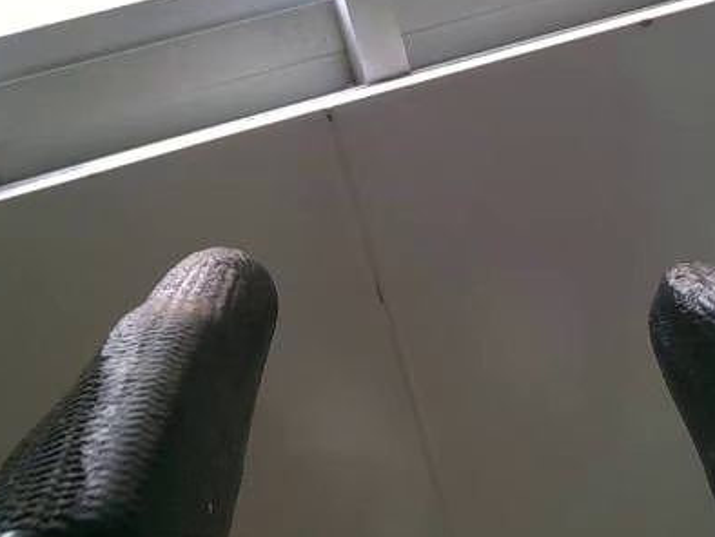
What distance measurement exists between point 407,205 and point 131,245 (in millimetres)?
88

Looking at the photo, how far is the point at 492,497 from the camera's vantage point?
0.280 m

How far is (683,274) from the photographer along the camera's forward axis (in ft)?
0.301

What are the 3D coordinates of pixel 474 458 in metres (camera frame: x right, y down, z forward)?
(0.043, 0.069, 0.274)

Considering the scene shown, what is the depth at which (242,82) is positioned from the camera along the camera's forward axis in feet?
1.011

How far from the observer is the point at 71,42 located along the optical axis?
0.301 m

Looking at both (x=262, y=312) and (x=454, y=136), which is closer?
(x=262, y=312)

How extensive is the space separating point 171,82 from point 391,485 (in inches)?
7.12

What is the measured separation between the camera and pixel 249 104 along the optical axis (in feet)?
1.018

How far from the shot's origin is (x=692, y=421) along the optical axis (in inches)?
3.51

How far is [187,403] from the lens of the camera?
71mm

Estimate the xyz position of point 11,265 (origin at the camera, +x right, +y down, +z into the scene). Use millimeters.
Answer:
(-105, -1, 234)

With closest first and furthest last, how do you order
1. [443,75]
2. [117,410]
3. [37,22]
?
[117,410] < [443,75] < [37,22]

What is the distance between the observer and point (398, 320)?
0.836 feet

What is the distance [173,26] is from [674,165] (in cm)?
20.5

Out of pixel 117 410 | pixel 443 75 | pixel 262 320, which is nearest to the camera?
pixel 117 410

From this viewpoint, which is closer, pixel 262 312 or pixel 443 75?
pixel 262 312

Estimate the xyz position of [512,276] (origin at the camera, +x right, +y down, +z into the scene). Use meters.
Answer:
(0.054, 0.003, 0.256)

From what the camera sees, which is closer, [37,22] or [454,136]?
[454,136]

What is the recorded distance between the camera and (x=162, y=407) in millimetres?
69

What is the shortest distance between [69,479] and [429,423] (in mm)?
214

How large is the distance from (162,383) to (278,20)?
26.0 cm

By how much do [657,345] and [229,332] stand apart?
5.5 cm
